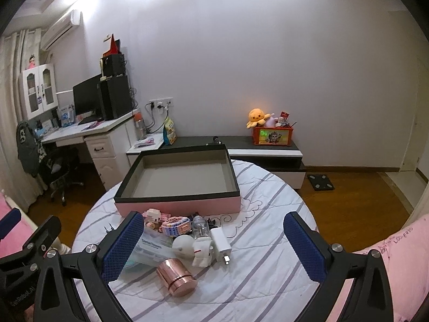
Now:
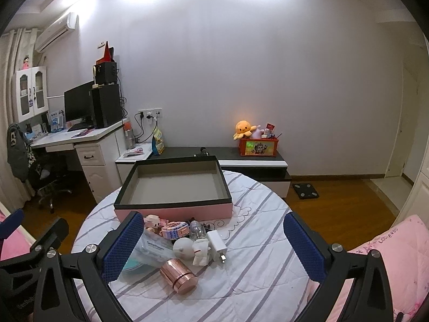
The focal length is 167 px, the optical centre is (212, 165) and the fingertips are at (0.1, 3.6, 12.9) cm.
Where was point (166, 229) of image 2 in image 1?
[166, 225]
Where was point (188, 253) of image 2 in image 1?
[188, 253]
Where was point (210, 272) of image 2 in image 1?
[212, 273]
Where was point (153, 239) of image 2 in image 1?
[151, 236]
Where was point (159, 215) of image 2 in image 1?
[161, 209]
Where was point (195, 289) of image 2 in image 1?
[194, 292]
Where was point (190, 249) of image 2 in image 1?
[190, 248]
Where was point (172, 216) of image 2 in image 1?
[175, 210]
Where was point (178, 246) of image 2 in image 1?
[177, 244]
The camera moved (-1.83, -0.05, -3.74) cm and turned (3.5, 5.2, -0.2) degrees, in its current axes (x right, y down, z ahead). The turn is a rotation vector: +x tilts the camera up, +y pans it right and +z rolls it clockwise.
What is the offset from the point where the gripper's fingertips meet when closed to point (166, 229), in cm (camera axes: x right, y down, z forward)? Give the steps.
Same point in image 1: (166, 225)
Lens distortion: small
Corrected for the turn = (166, 225) rotated by (-3.5, -5.2, 0.2) degrees = (148, 239)
Parallax in x = 148 - 166 = -18 px
Pixels from centre = 148 - 212 = -64 px
Depth = (focal length * move right - pixels from centre * move ahead) / parallax = (167 * (-1.83) - (-64) * (-3.74)) / (-18) = (-305.61 - 239.36) / (-18) = -544.97 / (-18) = 30.3 cm
Right of the camera ≈ -9.1 cm
Down from the camera ≈ 12.5 cm
Offset = (right, down, depth) - fingertips = (-9.1, 12.5, 30.3) - (0.1, 3.6, 12.9) = (-9.2, 8.9, 17.4) cm
Is that point where the fingertips would close? no
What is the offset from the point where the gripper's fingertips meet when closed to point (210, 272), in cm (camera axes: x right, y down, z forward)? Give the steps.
Same point in image 1: (212, 273)
Lens distortion: large, but it has little effect on this depth
Corrected for the turn = (212, 273) rotated by (-3.5, -5.2, 0.2) degrees = (196, 289)
Parallax in y = 289 - 272 = 17 px
Pixels from centre = 289 - 165 = 124 px
Depth = (focal length * move down - pixels from centre * move ahead) / parallax = (167 * (-0.05) - 124 * (-3.74)) / 17 = (-8.35 - (-463.76)) / 17 = 455.41 / 17 = 26.8 cm
Right of the camera ≈ -0.4 cm
Down from the camera ≈ 19.9 cm
Offset = (right, down, depth) - fingertips = (-0.4, 19.9, 26.8) - (0.1, 3.6, 12.9) = (-0.5, 16.3, 13.9) cm
Is that point where the fingertips would close? no
